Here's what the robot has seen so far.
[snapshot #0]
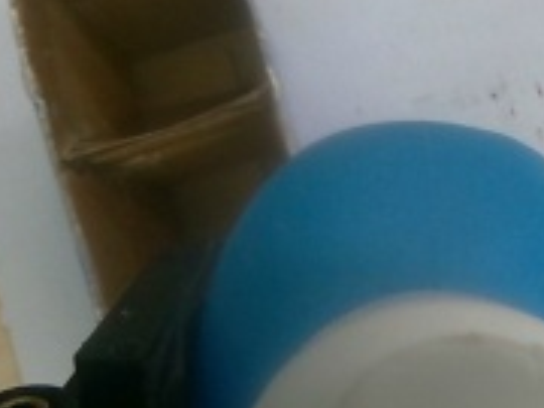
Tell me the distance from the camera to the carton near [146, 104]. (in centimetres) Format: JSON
{"value_cm": 46.0}
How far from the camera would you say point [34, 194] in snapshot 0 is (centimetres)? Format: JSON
{"value_cm": 47.4}
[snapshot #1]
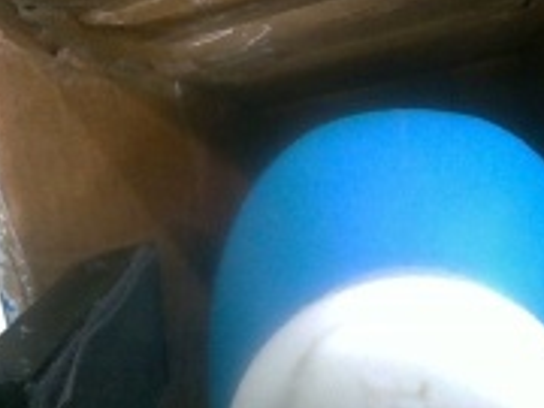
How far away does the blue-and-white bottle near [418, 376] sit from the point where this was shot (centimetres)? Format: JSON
{"value_cm": 5.9}
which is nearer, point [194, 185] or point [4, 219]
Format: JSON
{"value": "point [4, 219]"}
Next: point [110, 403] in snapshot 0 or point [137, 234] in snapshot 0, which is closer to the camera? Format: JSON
{"value": "point [110, 403] in snapshot 0"}
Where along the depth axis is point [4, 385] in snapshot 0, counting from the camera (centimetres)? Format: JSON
{"value_cm": 47.6}
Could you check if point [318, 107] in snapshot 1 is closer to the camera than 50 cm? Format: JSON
{"value": true}
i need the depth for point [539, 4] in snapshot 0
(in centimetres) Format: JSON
{"value_cm": 44.7}
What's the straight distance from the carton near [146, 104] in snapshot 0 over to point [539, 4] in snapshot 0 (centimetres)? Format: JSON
{"value_cm": 28.0}
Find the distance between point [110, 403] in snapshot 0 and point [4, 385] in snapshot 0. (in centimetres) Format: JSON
{"value_cm": 45.1}
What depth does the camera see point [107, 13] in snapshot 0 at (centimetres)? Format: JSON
{"value_cm": 38.4}
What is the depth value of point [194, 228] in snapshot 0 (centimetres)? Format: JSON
{"value_cm": 45.0}
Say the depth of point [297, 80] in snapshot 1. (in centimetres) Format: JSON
{"value_cm": 18.9}
